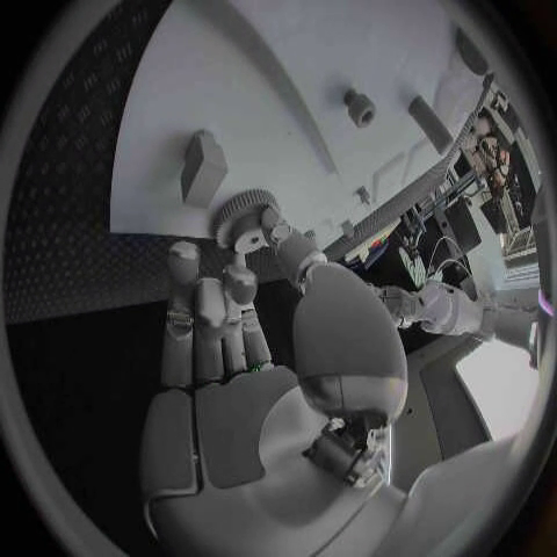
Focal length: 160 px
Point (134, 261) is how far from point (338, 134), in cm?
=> 17.7 centimeters
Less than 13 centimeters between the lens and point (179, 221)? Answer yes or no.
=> Yes
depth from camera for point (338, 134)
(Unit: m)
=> 0.079 meters
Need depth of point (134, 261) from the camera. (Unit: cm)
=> 10.4 centimeters
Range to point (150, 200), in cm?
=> 7.1 centimeters
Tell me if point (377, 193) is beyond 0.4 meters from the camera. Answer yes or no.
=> No
